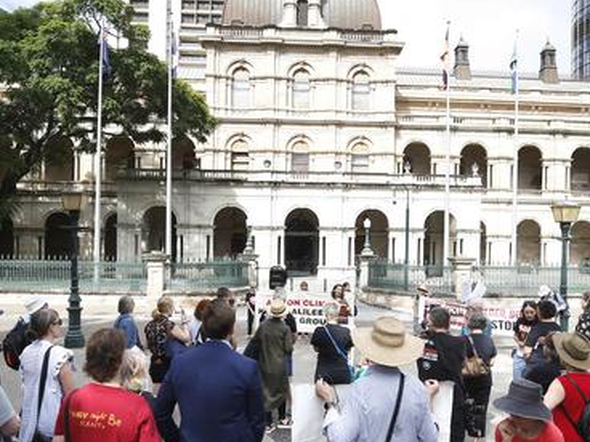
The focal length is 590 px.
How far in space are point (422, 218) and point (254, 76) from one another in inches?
566

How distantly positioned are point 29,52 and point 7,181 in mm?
7615

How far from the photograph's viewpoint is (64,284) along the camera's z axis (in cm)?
2281

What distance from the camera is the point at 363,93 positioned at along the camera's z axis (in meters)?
38.9

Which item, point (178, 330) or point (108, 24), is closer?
point (178, 330)

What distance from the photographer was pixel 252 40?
37.7m

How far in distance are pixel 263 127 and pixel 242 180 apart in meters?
5.96

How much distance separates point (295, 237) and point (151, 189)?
10.3 m

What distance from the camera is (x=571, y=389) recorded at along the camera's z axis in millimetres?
4301

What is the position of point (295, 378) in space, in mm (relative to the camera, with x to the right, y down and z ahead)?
(24, 3026, 11337)

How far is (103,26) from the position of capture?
2766cm

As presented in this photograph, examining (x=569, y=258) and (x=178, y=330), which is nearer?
(x=178, y=330)

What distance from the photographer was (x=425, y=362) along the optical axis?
533 cm

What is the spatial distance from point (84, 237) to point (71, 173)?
18.6 feet

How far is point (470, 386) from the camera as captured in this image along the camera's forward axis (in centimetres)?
613

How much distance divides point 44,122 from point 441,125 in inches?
991

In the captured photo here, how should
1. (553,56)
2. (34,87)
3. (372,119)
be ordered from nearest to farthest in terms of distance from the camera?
(34,87)
(372,119)
(553,56)

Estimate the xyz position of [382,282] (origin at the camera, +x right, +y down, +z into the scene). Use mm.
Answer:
(3879, 2720, 25853)

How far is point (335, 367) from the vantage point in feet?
21.2

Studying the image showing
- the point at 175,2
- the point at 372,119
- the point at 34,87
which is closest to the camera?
the point at 34,87

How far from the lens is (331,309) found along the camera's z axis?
7.13m

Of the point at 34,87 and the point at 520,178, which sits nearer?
the point at 34,87

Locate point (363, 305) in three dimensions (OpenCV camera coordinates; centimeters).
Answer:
(311, 381, 2663)
